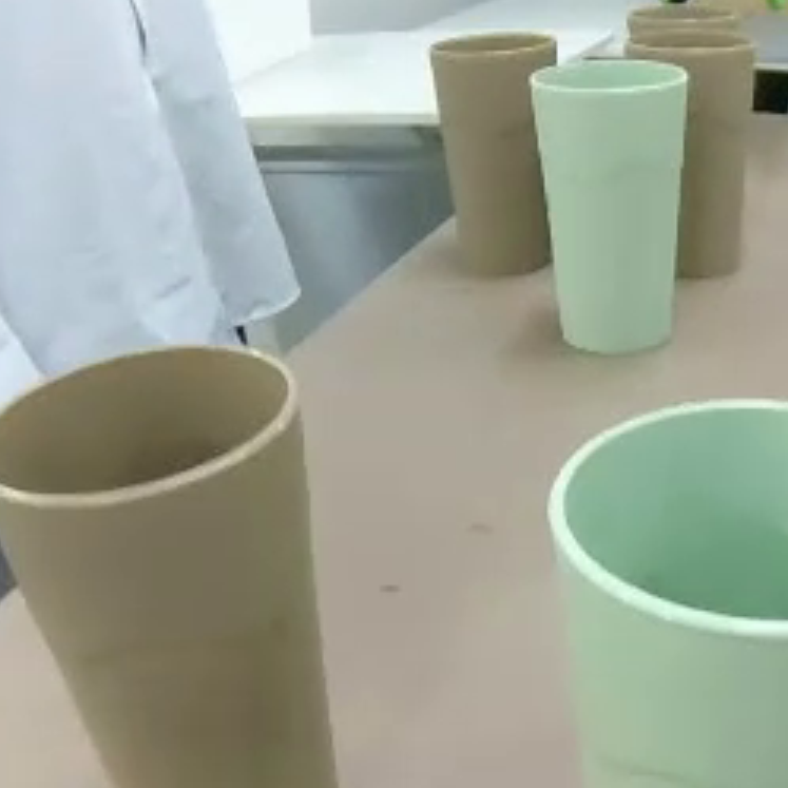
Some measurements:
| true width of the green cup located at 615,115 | 7.3 cm. |
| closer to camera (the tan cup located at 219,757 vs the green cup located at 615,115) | The tan cup. |
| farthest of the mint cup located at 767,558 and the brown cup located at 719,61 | The brown cup. |
